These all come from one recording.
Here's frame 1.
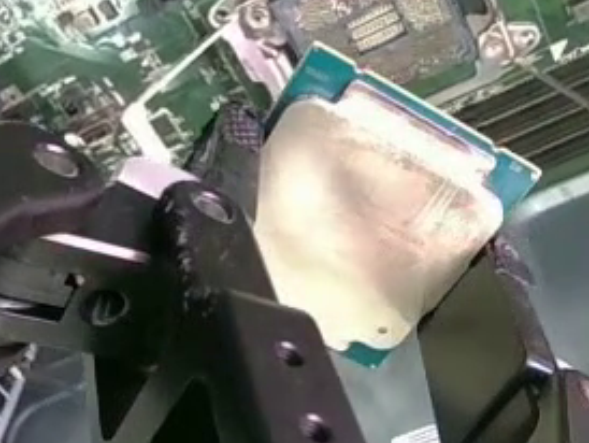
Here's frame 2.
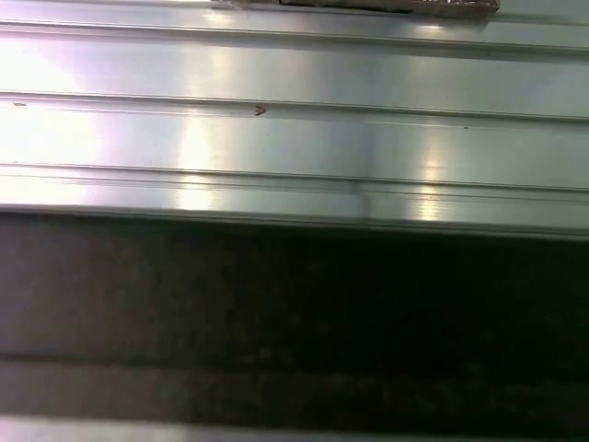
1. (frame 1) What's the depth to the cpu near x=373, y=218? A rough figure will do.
Approx. 14 centimeters.
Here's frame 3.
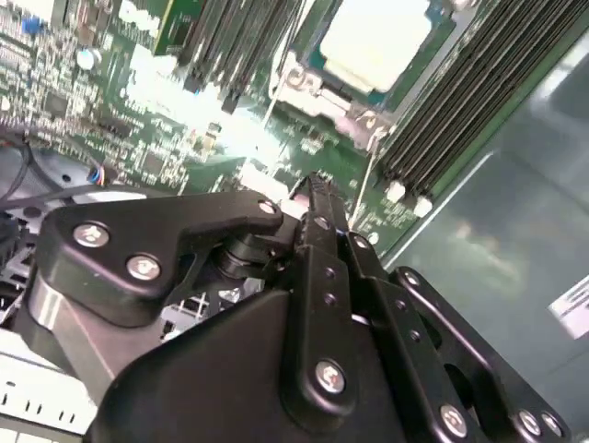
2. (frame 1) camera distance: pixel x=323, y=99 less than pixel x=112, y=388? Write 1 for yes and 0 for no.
0
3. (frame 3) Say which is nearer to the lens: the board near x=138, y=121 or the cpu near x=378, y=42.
The cpu.
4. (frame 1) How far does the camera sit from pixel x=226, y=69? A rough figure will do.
Approx. 32 centimeters.
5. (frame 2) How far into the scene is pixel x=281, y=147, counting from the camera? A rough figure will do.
Approx. 20 centimeters.
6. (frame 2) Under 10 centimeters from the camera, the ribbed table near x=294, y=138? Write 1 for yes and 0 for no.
0
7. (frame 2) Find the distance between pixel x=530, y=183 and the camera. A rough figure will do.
Approx. 20 centimeters.
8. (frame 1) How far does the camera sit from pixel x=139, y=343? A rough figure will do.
Approx. 11 centimeters.
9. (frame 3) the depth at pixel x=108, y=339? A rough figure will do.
Approx. 6 centimeters.
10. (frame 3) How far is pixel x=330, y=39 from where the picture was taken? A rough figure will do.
Approx. 18 centimeters.
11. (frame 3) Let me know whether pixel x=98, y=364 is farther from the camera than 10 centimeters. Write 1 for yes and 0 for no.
0
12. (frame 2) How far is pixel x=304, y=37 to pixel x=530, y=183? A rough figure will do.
Approx. 15 centimeters.
